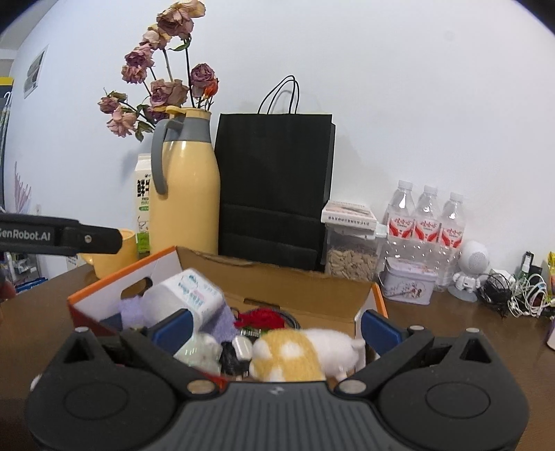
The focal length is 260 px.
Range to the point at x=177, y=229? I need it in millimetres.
That's 421 mm.
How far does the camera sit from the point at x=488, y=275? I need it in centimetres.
The camera is 46.1 cm from the point at x=488, y=275.
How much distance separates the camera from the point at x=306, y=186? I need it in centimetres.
About 47.5 cm.
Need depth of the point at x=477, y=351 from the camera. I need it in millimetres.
66 mm from the camera.
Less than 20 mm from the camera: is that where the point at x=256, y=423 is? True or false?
false
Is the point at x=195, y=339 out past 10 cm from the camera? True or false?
true
